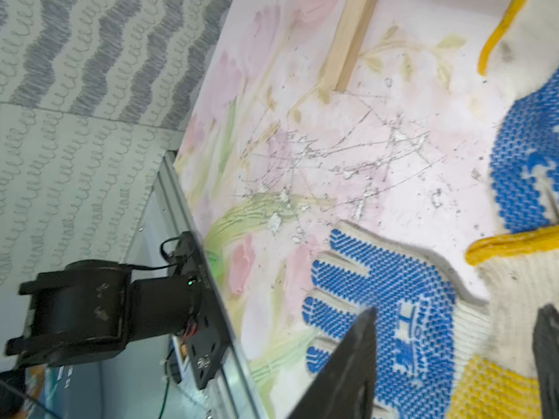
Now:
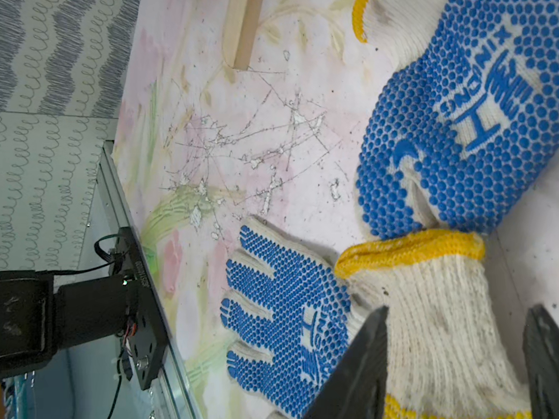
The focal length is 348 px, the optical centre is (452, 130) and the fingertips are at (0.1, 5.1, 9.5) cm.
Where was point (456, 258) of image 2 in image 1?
out of view
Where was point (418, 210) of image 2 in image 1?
[549, 209]
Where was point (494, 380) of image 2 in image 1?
out of view
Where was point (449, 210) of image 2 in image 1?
out of view
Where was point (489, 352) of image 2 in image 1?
out of view
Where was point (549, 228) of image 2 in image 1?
out of view
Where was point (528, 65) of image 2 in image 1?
out of view
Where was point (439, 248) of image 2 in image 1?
out of view
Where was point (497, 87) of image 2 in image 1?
out of view
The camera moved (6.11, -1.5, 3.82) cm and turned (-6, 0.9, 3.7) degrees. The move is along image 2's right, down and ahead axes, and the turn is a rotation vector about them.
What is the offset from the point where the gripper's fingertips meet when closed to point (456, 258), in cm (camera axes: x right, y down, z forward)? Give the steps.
Match in image 1: out of view, so can't triangulate
Depth ~ 12.8 cm
Right of the camera ~ 0.1 cm
Down from the camera ~ 4.4 cm
From the fingertips = (right, down, depth) - fingertips = (0.1, 4.4, 12.8) - (0.1, 5.1, 9.5) = (0.0, -0.7, 3.3) cm
Between the fingers? no
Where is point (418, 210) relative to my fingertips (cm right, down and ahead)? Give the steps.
Match in image 1: (549, 209)
Lens distortion: small
With the camera's turn undone = (549, 209) rotated by (6, -0.9, -3.7) degrees = (545, 165)
Disparity in x = 545 - 418 = 127 px
Pixels from centre = 545 - 452 = 93 px
Depth = (focal length * move right - pixels from centre * move ahead) / disparity = (348 * 6.11 - 93 * 3.82) / 127 = (2126.28 - 355.26) / 127 = 1771.02 / 127 = 13.9 cm
Right of the camera ~ -1.3 cm
Down from the camera ~ 3.0 cm
From the fingertips = (right, down, depth) - fingertips = (-1.3, 3.0, 13.9) - (0.1, 5.1, 9.5) = (-1.4, -2.1, 4.4) cm
Between the fingers? no
